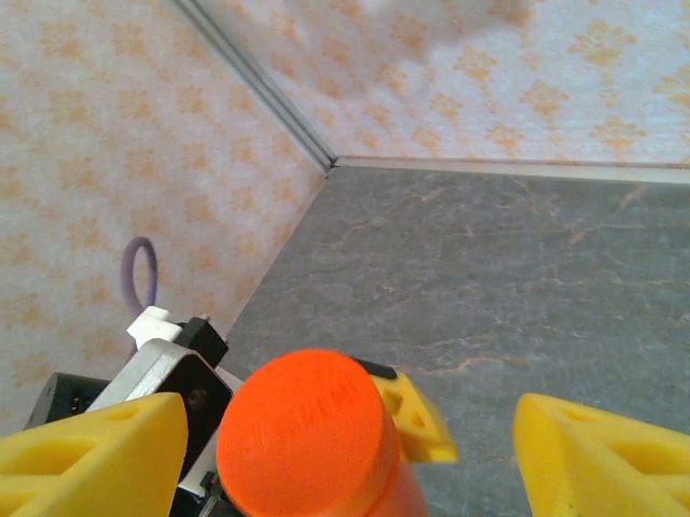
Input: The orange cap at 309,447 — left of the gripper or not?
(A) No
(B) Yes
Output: B
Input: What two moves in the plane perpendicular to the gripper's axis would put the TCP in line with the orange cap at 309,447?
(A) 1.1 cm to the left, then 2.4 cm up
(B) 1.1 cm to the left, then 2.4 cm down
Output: B
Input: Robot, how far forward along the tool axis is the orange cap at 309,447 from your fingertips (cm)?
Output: 1.1 cm.
